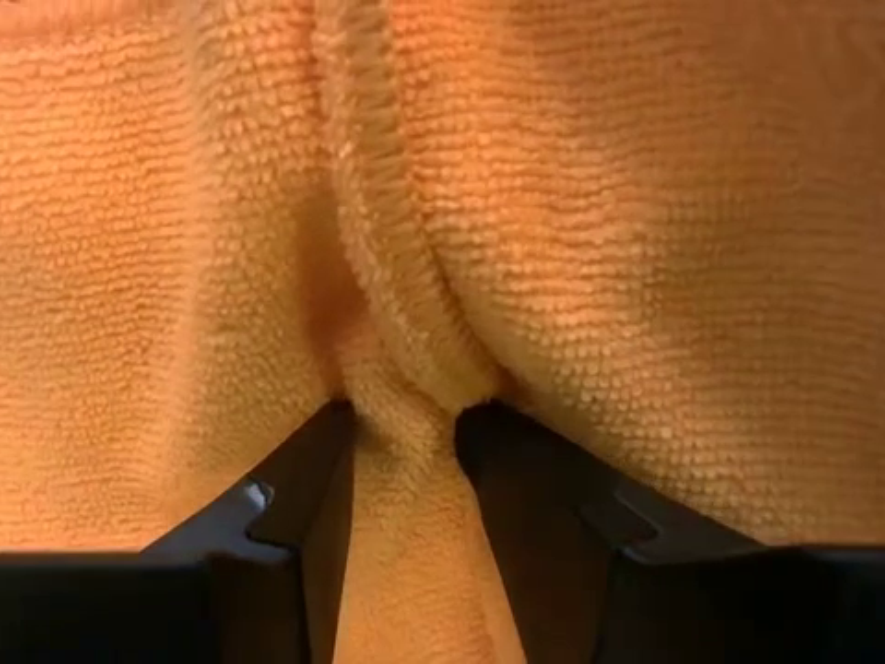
* **gripper aim correction toward the orange towel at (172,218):** Left: 4.4 centimetres, then up: 3.9 centimetres.
